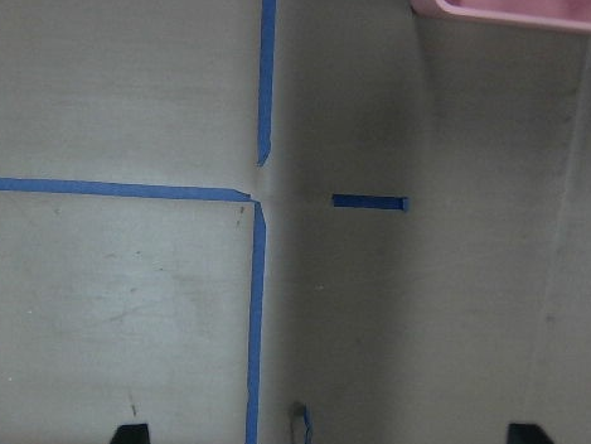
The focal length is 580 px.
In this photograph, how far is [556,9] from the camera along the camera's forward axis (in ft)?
1.407

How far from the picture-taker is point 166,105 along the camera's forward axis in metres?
0.441

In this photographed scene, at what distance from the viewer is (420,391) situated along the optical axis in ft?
1.661

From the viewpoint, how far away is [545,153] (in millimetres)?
458

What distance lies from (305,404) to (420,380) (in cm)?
10.1

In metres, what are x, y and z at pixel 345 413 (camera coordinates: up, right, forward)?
(-0.166, 0.044, 0.510)

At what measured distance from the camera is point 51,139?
0.444 m

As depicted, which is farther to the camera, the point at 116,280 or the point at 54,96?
the point at 116,280

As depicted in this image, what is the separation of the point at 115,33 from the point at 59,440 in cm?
34.8

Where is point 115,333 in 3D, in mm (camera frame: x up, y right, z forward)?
(-93, -150, 485)

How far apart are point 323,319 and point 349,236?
0.245 ft

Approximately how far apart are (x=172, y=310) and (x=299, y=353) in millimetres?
113

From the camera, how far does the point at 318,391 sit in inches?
19.83

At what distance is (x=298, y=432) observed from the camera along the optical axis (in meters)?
0.513

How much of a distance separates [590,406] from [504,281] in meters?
0.146

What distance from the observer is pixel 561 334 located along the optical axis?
0.497m

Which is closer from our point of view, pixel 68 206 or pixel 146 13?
pixel 146 13

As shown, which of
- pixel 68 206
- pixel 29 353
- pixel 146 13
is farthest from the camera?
pixel 29 353

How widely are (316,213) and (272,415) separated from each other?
0.604 feet

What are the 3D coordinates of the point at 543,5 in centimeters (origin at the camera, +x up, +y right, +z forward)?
(15.7, 18.1, 42.8)

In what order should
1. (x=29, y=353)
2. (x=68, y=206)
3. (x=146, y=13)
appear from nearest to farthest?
(x=146, y=13), (x=68, y=206), (x=29, y=353)

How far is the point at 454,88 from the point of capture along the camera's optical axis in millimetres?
444

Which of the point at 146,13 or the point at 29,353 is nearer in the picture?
the point at 146,13
